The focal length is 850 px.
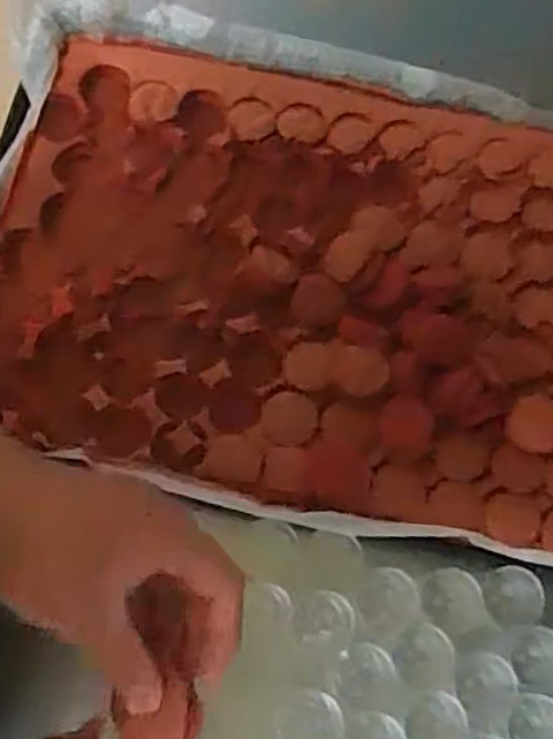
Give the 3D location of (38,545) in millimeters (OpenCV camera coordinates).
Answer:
(-105, 77, 370)

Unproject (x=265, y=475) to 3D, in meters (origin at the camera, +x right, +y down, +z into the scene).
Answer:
(-0.008, 0.081, 0.646)

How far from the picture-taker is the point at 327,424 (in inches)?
25.78

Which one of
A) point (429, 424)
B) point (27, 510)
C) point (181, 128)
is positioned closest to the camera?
point (27, 510)

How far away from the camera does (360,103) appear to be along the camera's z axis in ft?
2.41

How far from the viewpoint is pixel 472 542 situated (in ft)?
2.02

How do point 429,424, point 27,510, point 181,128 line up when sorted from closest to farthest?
point 27,510 → point 429,424 → point 181,128

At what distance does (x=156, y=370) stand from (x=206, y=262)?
10.0 cm

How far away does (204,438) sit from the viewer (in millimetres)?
655

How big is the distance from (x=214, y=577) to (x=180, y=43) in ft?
1.67

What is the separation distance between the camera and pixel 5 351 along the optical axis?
26.39 inches

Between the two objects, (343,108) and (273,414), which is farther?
(343,108)

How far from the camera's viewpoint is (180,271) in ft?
2.28

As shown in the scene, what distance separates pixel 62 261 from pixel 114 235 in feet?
0.16

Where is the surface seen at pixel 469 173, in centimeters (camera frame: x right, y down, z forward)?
(16.2, -16.5, 71.7)

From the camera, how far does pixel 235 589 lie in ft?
1.31

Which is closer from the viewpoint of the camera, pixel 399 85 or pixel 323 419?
pixel 323 419

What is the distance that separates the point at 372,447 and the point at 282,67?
0.34m

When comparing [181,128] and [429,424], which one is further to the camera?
[181,128]

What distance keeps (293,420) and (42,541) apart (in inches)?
12.28

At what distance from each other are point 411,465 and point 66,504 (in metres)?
0.34

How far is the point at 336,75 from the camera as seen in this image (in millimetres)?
738

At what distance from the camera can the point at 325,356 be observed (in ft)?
2.20
